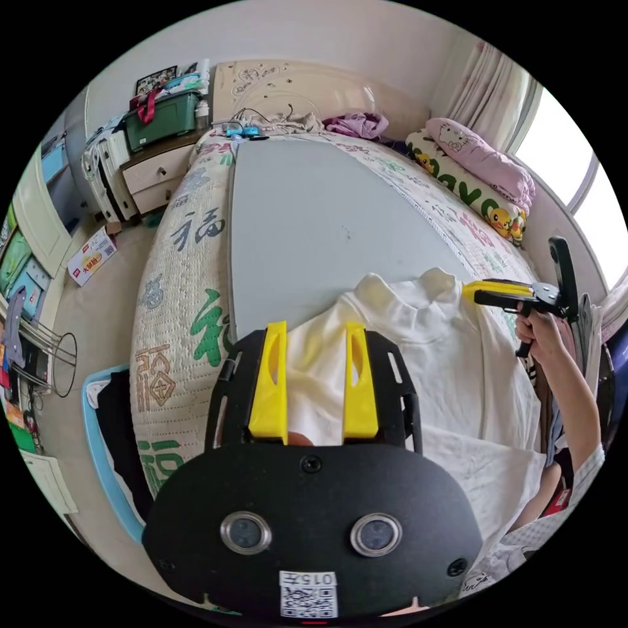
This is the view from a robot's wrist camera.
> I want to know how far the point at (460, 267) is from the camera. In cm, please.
Looks like 32.0 cm.
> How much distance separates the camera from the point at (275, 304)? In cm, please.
Roughly 20.2 cm.
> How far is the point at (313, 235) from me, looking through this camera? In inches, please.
Approximately 10.6 in.
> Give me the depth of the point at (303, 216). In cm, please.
I'd estimate 29.0 cm.
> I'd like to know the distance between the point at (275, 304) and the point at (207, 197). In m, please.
It's about 0.348 m.
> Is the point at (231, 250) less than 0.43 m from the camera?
yes
